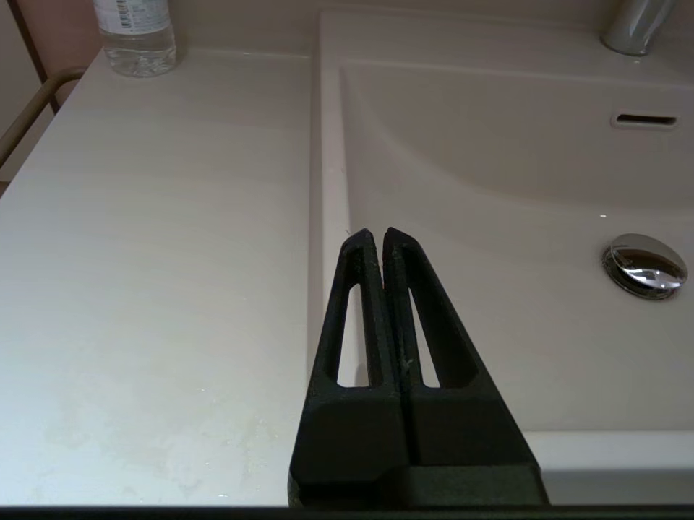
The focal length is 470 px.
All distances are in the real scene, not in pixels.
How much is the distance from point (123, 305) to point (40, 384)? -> 6.0 cm.
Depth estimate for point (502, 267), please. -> 41.7 cm.
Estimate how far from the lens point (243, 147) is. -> 39.2 cm.
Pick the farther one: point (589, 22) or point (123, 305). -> Point (589, 22).
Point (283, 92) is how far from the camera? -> 45.8 cm.
